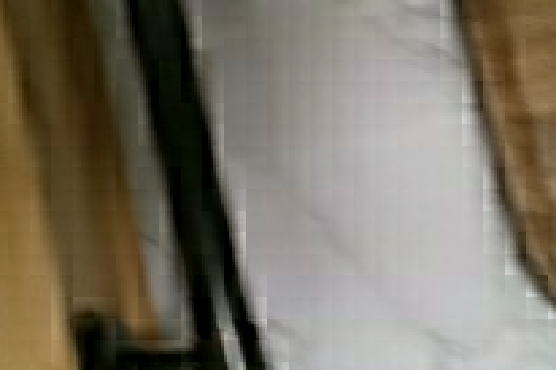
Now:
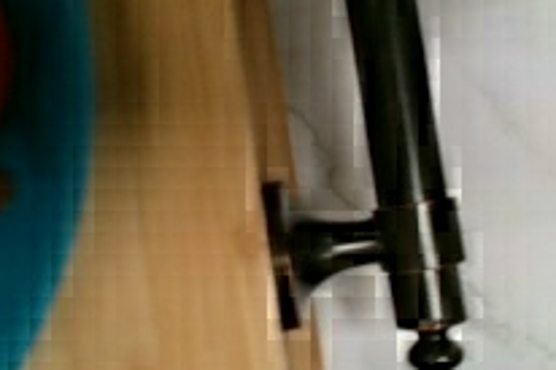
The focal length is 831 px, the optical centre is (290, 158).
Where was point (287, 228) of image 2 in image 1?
[112, 360]
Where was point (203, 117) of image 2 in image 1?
[18, 278]
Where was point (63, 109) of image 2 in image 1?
out of view
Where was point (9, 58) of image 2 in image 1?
out of view
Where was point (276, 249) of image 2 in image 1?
out of view
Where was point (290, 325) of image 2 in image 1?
out of view
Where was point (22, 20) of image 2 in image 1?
out of view
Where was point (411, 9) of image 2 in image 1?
[214, 167]
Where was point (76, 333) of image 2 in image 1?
out of view
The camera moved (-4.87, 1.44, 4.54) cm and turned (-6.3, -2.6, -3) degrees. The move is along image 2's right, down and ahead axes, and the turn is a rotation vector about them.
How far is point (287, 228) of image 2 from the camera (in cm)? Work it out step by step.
Match in image 1: (112, 360)
Lens distortion: small
Corrected for the turn = (112, 360) rotated by (6.3, 2.6, 3) degrees = (147, 256)
Shift in x = 147 - 287 = -140 px
Pixels from centre = 147 - 290 = -143 px
Depth = (focal length · move right - pixels from centre · move ahead) / shift = (831 · (-4.87) - (-143) · 4.54) / (-140) = (-4046.97 - (-649.22)) / (-140) = -3397.75 / (-140) = 24.3 cm
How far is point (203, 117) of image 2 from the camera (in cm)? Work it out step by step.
Match in image 1: (18, 278)
Lens distortion: small
Corrected for the turn = (18, 278) rotated by (6.3, 2.6, 3) degrees = (58, 172)
Shift in x = 58 - 203 = -145 px
Pixels from centre = 58 - 290 = -232 px
Depth = (focal length · move right - pixels from centre · move ahead) / shift = (831 · (-4.87) - (-232) · 4.54) / (-145) = (-4046.97 - (-1053.28)) / (-145) = -2993.69 / (-145) = 20.6 cm
